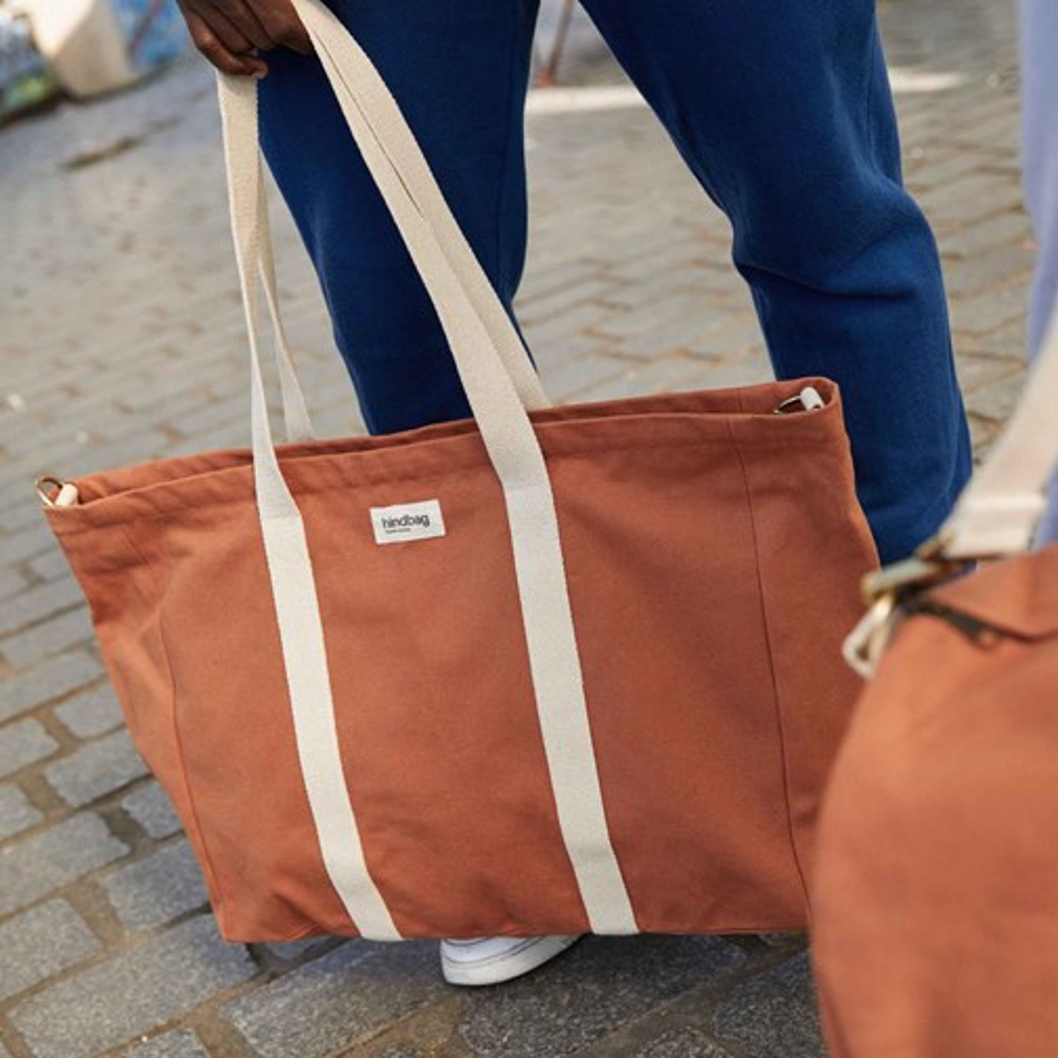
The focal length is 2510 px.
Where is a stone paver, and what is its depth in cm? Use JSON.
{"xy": [95, 769], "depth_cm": 241.0}
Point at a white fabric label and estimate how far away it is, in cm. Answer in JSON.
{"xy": [407, 522], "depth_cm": 174.1}
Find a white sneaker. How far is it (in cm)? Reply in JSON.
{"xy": [497, 958], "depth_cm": 187.9}
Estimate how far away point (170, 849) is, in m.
2.214
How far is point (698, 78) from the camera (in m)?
1.683
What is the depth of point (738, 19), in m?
1.659
